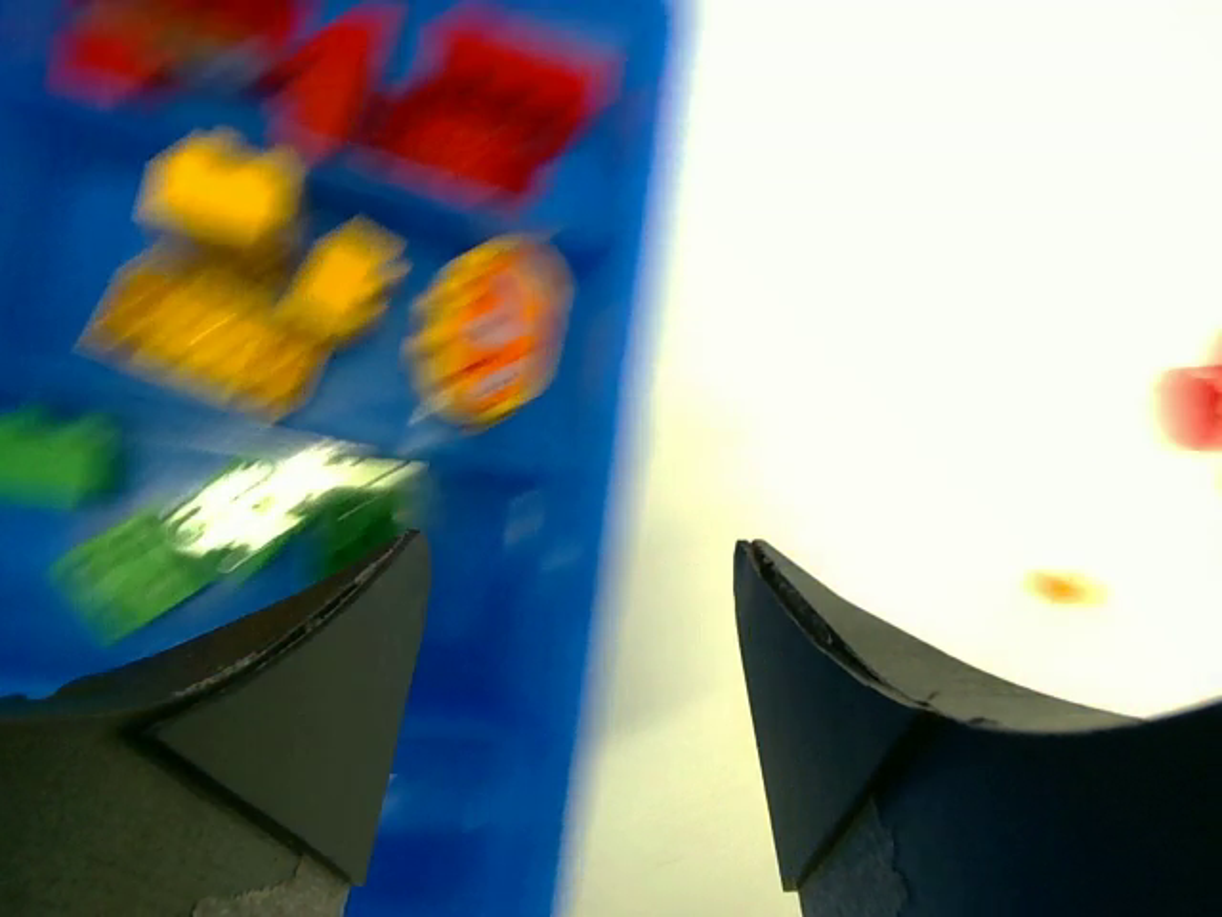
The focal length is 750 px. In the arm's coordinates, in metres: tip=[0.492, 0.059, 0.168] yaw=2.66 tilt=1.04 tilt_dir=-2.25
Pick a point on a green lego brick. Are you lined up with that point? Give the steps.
Green lego brick: at (58, 467)
Where the gripper would land if lowered vertically: (470, 552)
Gap right in the picture ≈ -0.130 m
Gap up in the picture ≈ 0.024 m
Picture right, in the arm's axes = (cos(yaw), sin(yaw)) = (cos(2.66), sin(2.66)) = (-0.886, 0.463)
Picture up, in the arm's axes = (-sin(yaw), cos(yaw)) = (-0.463, -0.886)
Move = gap right * picture right + gap up * picture up = -0.130 * (-0.886, 0.463) + 0.024 * (-0.463, -0.886) = (0.104, -0.081) m
New position = tip + move = (0.492, 0.059) + (0.104, -0.081) = (0.596, -0.022) m
Distance to move = sqrt(0.104^2 + (-0.081)^2) = 0.132 m
Lined up (within 0.02 m)? 0.132 >= 0.02, so no
